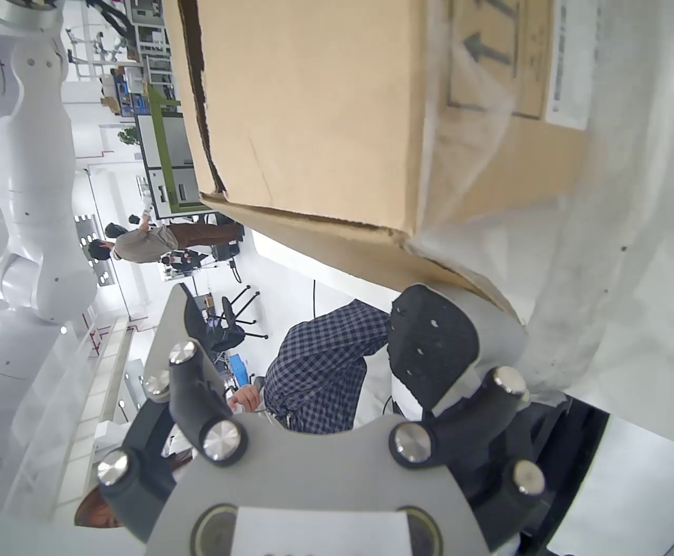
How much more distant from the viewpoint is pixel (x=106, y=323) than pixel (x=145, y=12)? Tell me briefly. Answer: Roughly 2.42 metres.
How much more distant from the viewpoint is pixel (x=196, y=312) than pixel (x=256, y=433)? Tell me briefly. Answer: Roughly 0.04 metres.
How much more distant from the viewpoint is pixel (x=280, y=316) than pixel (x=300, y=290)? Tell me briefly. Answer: Roughly 0.50 metres.
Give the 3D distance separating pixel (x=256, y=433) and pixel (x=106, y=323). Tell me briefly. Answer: About 7.20 metres apart.
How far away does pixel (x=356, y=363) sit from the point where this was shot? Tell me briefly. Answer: Roughly 0.76 metres.
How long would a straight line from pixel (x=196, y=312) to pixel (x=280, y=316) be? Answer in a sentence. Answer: That's roughly 2.58 metres.
